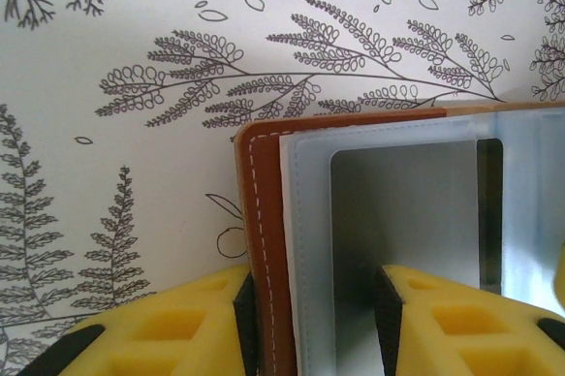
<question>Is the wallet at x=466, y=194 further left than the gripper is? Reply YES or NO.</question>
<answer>NO</answer>
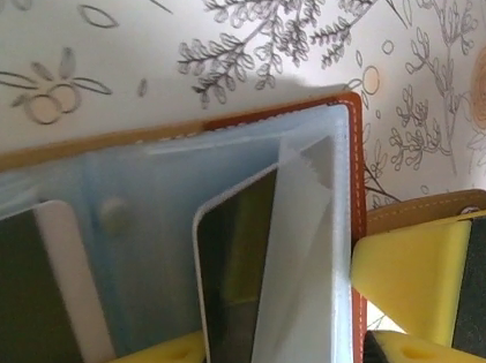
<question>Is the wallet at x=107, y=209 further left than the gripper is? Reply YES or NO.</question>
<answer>YES</answer>
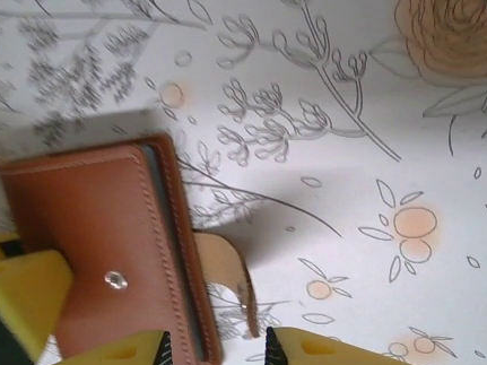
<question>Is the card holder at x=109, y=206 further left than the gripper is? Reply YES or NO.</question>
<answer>YES</answer>
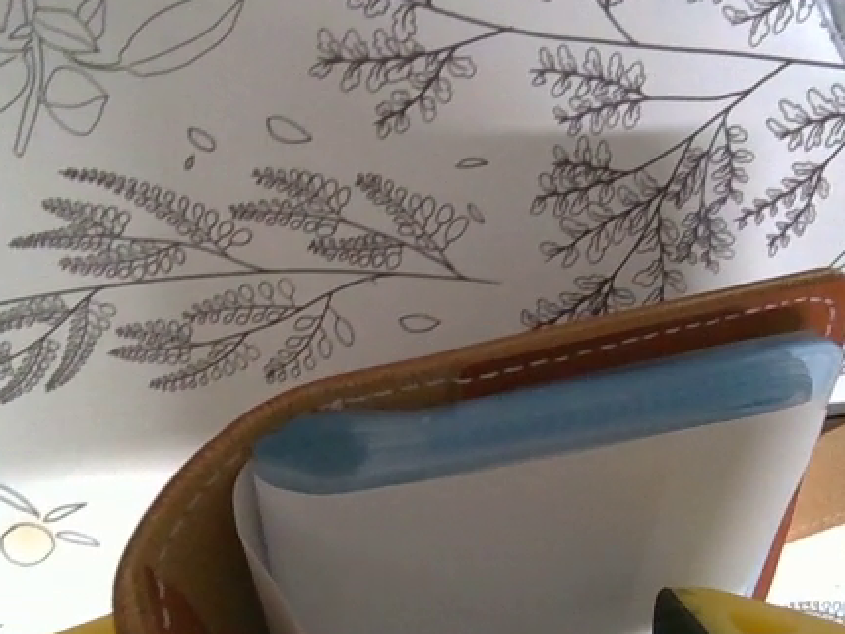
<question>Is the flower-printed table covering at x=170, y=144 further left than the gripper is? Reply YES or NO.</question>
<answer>YES</answer>
